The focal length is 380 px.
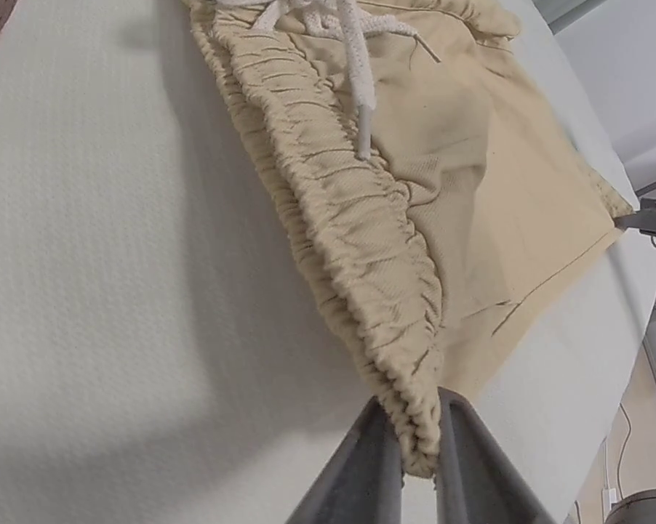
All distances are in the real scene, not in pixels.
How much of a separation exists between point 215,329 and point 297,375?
0.029m

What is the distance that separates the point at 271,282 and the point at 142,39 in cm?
9.6

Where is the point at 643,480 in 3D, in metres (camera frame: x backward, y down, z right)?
(-1.254, 1.097, 1.364)

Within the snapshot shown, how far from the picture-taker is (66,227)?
0.090 meters

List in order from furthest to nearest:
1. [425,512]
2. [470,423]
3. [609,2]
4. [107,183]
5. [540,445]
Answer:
[609,2] > [540,445] > [425,512] > [107,183] > [470,423]

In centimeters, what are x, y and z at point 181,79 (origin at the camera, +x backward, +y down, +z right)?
(-12.2, -6.2, -5.4)

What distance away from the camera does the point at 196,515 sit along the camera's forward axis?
8.8 cm

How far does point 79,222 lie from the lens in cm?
9.2

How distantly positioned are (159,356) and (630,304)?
559mm

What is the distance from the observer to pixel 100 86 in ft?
0.338

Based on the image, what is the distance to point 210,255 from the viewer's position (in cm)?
11.3

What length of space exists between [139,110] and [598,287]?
1.351 ft

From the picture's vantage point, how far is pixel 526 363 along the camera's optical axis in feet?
0.650

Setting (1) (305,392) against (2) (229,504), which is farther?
(1) (305,392)

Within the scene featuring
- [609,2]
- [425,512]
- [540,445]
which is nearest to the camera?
[425,512]

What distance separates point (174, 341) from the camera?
0.326ft

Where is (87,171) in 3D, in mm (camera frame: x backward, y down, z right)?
(-96, -22, -67)

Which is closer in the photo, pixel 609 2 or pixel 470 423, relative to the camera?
pixel 470 423

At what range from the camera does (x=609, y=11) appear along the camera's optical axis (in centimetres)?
140.4

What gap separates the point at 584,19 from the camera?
152.9cm

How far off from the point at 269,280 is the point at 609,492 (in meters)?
1.581

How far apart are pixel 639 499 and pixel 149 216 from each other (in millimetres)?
446

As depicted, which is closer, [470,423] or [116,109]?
[470,423]
